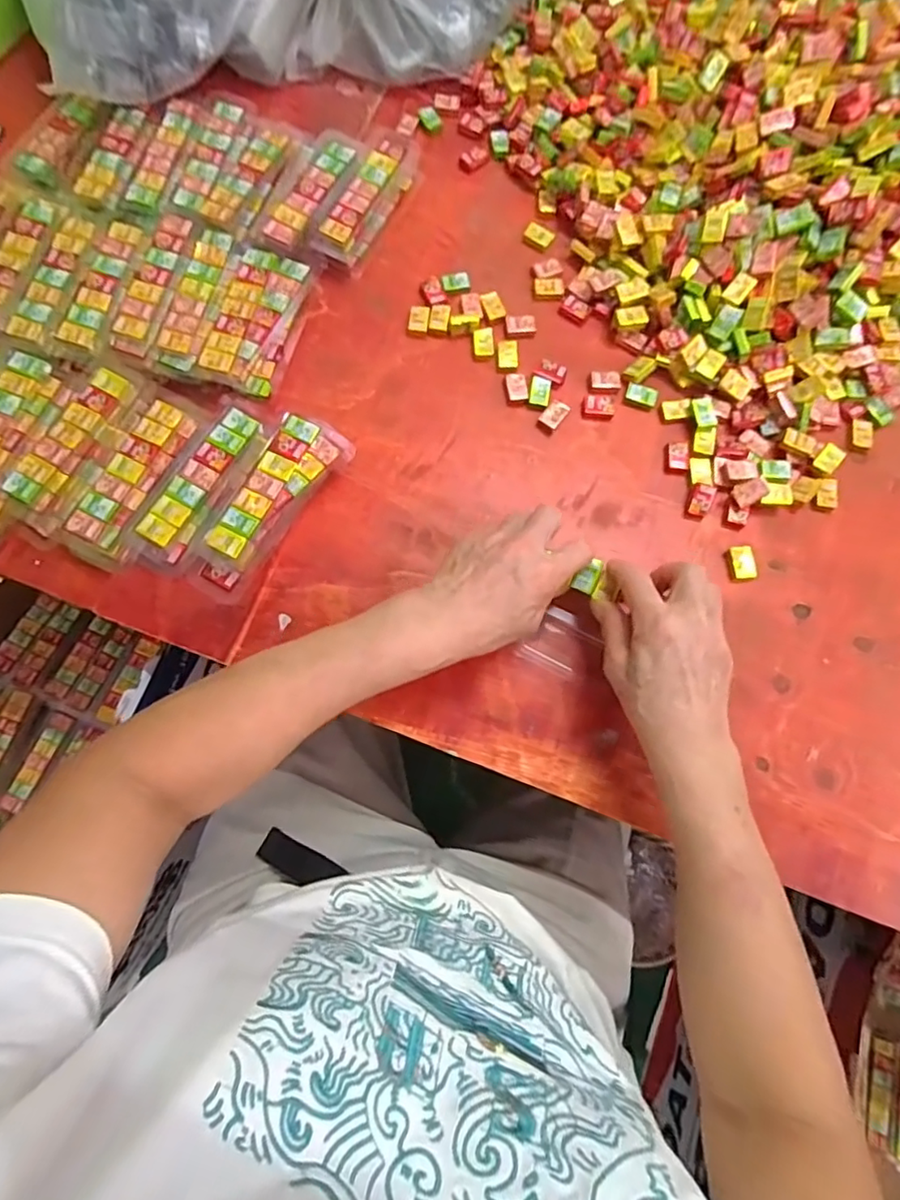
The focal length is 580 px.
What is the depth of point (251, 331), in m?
0.470
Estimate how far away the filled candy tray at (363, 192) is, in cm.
52.3
